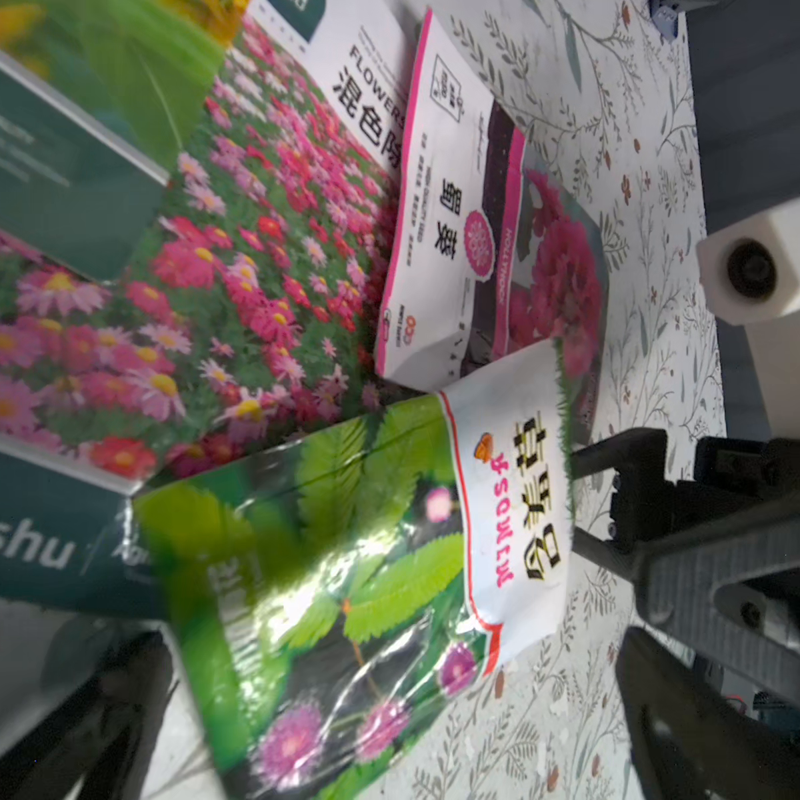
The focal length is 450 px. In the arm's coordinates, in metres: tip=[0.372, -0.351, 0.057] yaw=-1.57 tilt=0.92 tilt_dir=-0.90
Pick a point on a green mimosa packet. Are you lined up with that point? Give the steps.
Green mimosa packet: at (355, 589)
Spot straight below the gripper: (321, 622)
Offset right in the image ~ 0.009 m
Offset up in the image ~ 0.006 m
Image right, in the arm's axes = (cos(yaw), sin(yaw)) = (cos(-1.57), sin(-1.57)) = (0.001, -1.000)
Image up, in the arm's axes = (-sin(yaw), cos(yaw)) = (1.000, 0.001)
Move = offset right * image right + offset up * image up = 0.009 * (0.001, -1.000) + 0.006 * (1.000, 0.001) = (0.006, -0.009) m
Target = tip + move = (0.372, -0.351) + (0.006, -0.009) = (0.378, -0.360) m
Distance to move = sqrt(0.006**2 + (-0.009)**2) = 0.011 m
Lined up (within 0.02 m)? 0.011 < 0.02, so yes
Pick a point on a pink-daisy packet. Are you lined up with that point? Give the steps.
Pink-daisy packet: at (173, 292)
Spot straight below the gripper: (321, 622)
Offset right in the image ~ -0.032 m
Offset up in the image ~ 0.073 m
Image right, in the arm's axes = (cos(yaw), sin(yaw)) = (cos(-1.57), sin(-1.57)) = (0.001, -1.000)
Image up, in the arm's axes = (-sin(yaw), cos(yaw)) = (1.000, 0.001)
Move = offset right * image right + offset up * image up = -0.032 * (0.001, -1.000) + 0.073 * (1.000, 0.001) = (0.073, 0.032) m
Target = tip + move = (0.372, -0.351) + (0.073, 0.032) = (0.445, -0.319) m
Distance to move = sqrt(0.073**2 + 0.032**2) = 0.080 m
Lined up (within 0.02 m)? 0.080 >= 0.02, so no
